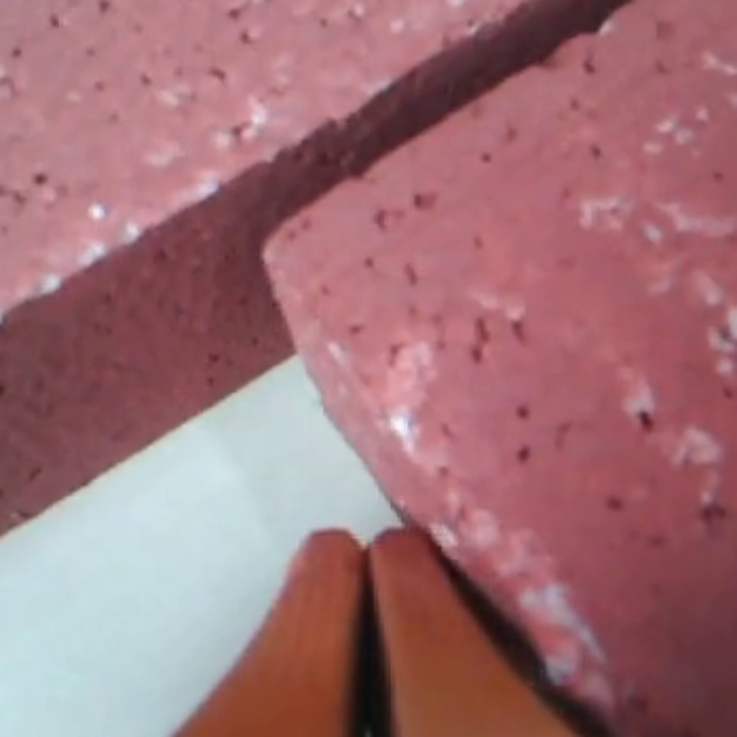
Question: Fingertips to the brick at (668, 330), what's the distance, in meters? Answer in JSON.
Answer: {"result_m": 0.048}

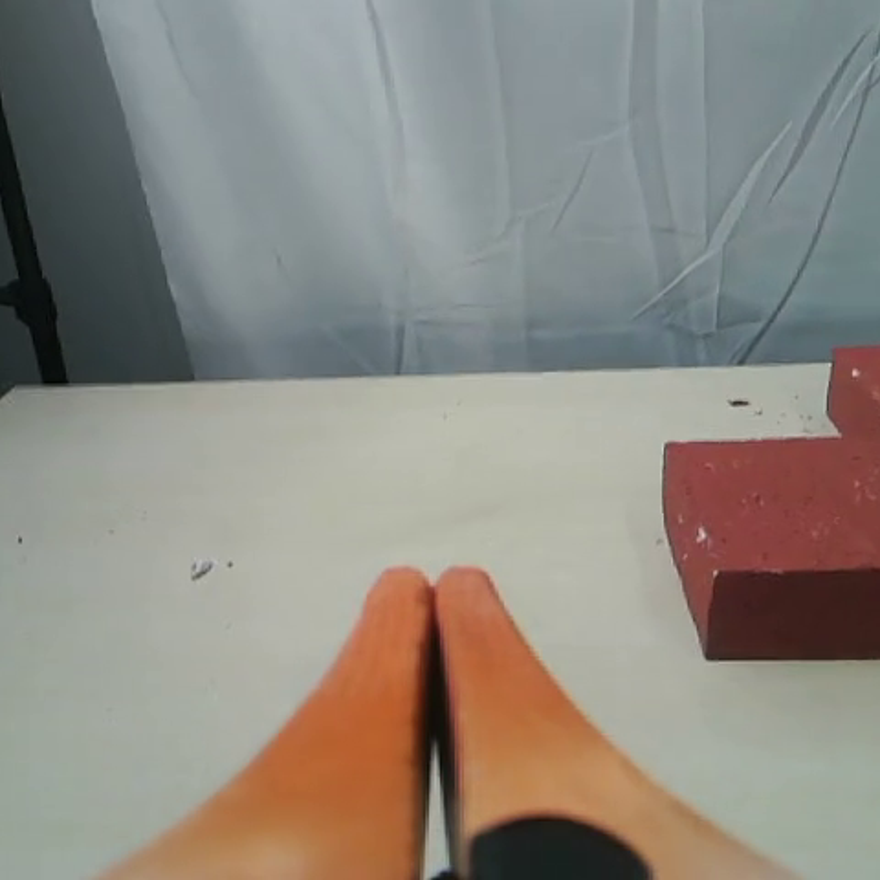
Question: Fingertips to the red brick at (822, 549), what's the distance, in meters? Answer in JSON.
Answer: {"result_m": 0.330}

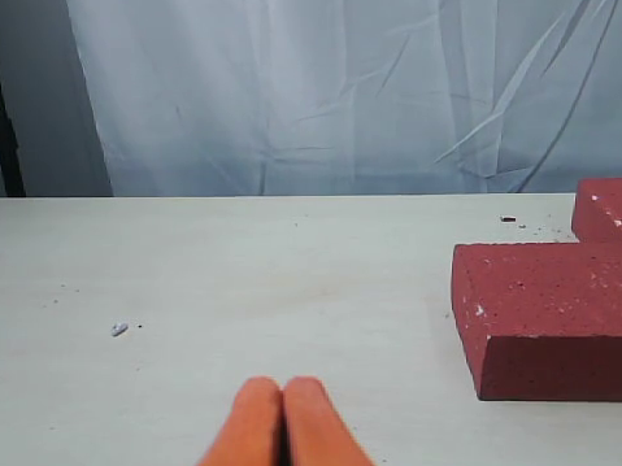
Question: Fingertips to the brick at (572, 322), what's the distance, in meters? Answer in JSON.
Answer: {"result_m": 0.325}

